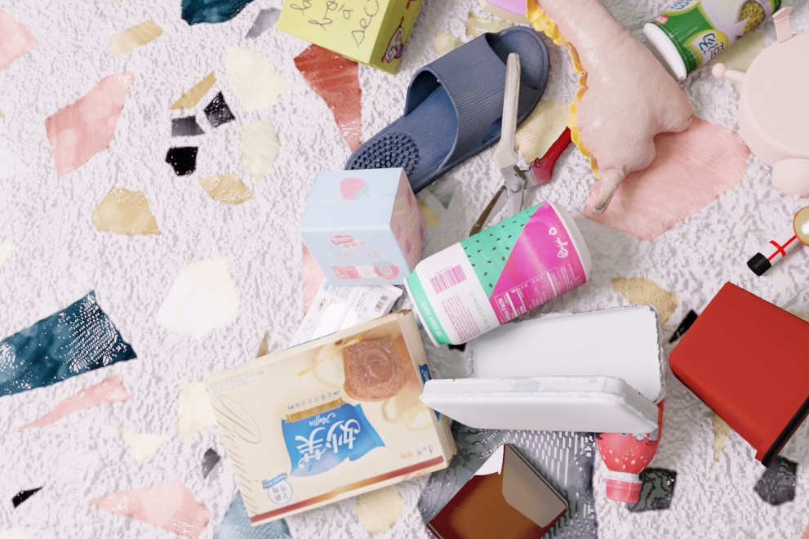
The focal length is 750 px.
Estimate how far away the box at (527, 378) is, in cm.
65.7
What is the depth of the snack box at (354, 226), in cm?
74.4
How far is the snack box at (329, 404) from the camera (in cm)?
72.8
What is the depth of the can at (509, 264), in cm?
71.4
